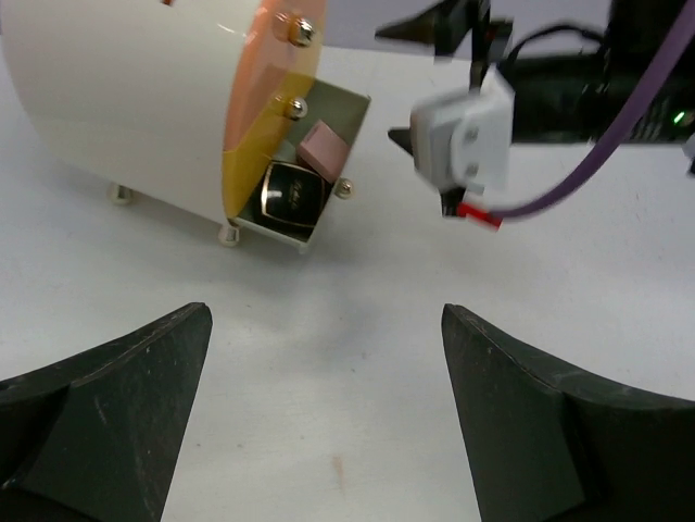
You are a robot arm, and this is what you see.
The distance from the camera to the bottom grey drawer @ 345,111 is 0.480 m.
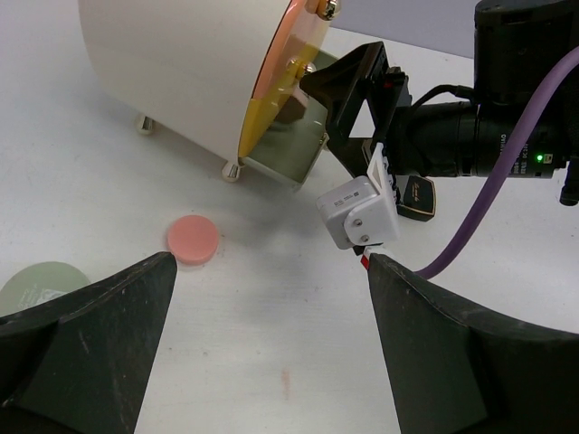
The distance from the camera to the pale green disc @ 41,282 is 0.321 m.
